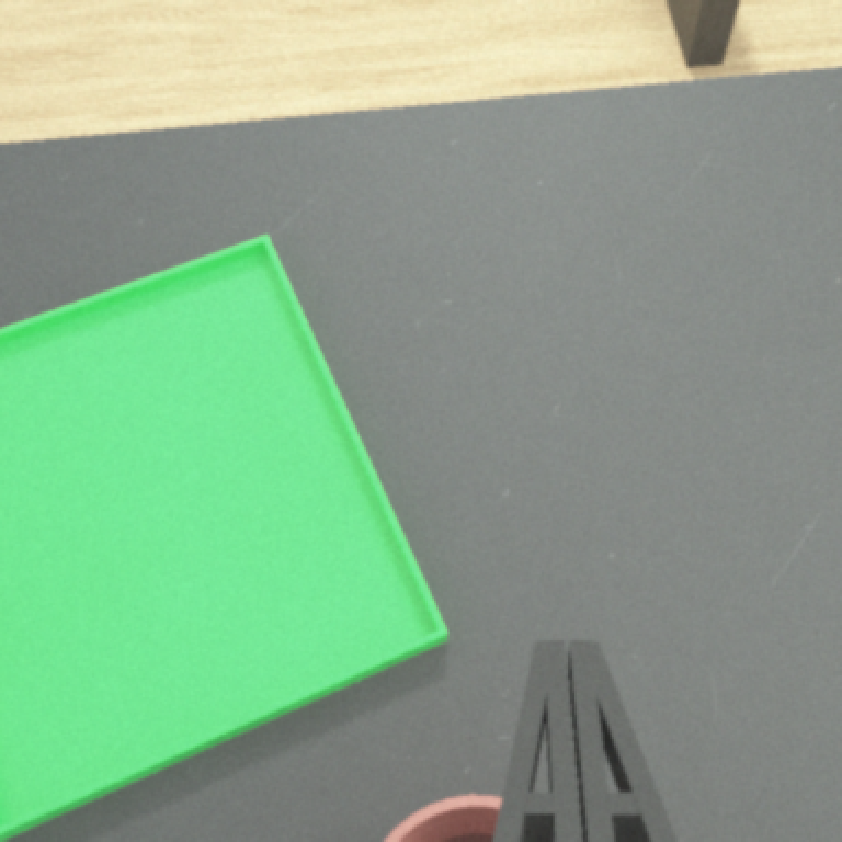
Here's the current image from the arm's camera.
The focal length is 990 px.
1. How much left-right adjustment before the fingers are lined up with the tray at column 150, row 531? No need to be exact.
left by 156 mm
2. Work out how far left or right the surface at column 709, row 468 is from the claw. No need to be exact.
right by 89 mm
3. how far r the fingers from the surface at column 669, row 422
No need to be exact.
329 mm
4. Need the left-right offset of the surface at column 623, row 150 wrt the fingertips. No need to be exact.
right by 62 mm
